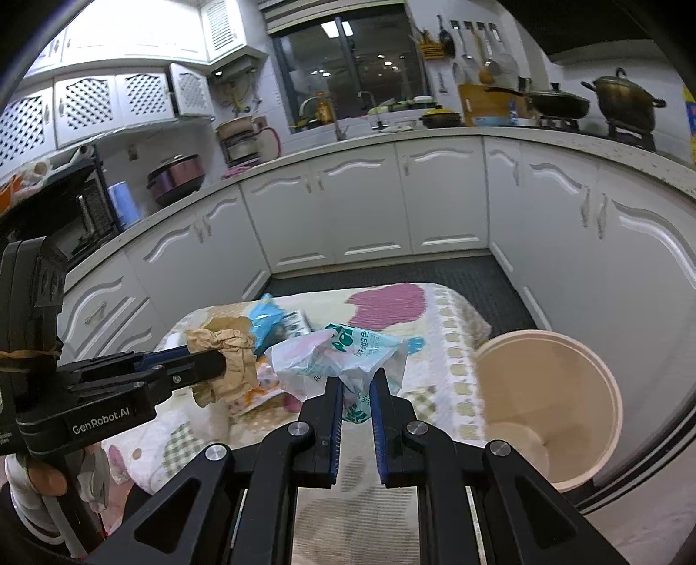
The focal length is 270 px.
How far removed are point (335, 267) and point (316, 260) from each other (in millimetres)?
120

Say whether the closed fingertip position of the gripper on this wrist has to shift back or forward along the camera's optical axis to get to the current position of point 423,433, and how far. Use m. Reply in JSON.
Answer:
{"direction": "back", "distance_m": 0.057}

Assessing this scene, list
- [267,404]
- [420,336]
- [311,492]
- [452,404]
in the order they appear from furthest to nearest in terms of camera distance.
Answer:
[420,336] → [267,404] → [452,404] → [311,492]

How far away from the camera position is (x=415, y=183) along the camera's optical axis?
1250mm

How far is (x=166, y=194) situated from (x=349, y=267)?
1.150m

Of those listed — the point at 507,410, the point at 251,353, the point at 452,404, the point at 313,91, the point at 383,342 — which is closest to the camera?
the point at 383,342

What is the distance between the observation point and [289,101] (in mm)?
1531

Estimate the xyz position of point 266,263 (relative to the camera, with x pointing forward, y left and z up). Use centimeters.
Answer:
(167.1, 54.2, 29.9)

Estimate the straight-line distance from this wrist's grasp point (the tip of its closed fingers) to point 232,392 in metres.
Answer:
0.095

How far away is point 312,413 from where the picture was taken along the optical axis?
8.7 centimetres

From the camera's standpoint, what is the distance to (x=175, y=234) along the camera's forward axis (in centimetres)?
91.9

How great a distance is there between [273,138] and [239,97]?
48.7cm

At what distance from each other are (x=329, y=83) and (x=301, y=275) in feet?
4.837

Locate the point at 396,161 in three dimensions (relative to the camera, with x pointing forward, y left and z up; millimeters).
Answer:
(1197, -237, 744)

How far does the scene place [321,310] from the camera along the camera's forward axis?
17.08 inches

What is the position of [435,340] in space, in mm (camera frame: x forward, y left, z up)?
(320, -105, -39)

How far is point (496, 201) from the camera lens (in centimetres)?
109.8

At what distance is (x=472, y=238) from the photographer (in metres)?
1.378

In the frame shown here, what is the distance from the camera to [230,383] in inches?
6.56

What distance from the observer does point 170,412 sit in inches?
12.25

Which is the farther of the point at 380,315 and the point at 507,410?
the point at 507,410

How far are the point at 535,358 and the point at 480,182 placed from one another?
115.6 cm

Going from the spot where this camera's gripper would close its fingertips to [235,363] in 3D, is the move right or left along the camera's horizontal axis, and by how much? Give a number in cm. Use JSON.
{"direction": "left", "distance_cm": 7.8}

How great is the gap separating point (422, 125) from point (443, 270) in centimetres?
95.3

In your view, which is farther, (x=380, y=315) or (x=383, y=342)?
(x=380, y=315)

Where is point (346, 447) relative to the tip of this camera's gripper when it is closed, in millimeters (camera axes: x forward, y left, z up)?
(104, 4, -96)

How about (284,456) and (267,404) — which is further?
(267,404)
